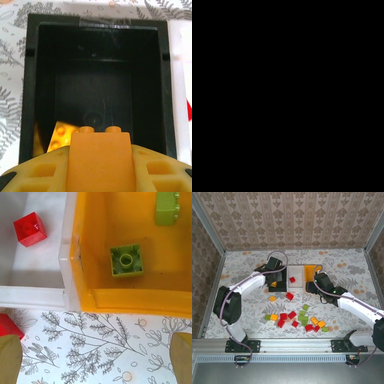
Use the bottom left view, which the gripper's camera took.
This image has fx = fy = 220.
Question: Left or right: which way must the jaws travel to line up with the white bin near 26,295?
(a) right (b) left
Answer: (b)

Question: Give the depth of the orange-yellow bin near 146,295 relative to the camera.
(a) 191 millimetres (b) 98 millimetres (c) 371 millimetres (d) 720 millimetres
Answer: (a)

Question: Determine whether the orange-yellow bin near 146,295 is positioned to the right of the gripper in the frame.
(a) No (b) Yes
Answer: (b)

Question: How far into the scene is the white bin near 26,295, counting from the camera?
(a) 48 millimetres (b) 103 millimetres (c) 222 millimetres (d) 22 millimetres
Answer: (c)

